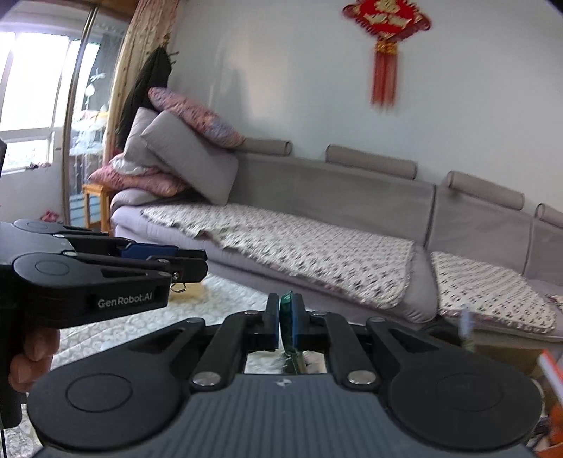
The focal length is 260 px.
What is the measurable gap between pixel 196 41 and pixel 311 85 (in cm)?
112.7

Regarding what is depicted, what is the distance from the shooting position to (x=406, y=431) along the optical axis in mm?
37

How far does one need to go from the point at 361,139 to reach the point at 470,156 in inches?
25.91

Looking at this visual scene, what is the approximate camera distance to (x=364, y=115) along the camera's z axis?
1.339m

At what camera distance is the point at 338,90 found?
1350 mm

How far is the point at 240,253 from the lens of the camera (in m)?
0.881

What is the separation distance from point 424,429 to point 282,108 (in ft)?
5.590

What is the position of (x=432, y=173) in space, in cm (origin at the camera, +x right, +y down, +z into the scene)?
(80.6, -37.6, 127.0)

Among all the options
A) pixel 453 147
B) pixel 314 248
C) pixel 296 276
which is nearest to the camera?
pixel 296 276

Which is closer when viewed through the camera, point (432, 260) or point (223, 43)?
point (432, 260)

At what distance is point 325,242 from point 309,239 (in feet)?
0.212

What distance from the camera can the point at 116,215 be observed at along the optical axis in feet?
3.762

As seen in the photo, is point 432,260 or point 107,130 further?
point 107,130

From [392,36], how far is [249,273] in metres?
1.542

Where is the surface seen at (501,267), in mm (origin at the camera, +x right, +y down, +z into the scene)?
(1080, 136, 997)

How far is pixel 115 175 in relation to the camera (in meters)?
1.190

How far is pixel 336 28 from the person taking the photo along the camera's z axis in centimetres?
123.0

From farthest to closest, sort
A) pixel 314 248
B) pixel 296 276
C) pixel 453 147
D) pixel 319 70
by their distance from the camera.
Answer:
pixel 319 70
pixel 453 147
pixel 314 248
pixel 296 276

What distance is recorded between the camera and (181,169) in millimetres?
1226

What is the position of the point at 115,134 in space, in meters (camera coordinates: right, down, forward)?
(-1.231, -0.758, 1.455)

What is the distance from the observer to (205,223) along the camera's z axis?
1.036 m

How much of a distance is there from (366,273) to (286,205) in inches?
33.67

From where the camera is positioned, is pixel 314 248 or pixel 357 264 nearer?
pixel 357 264
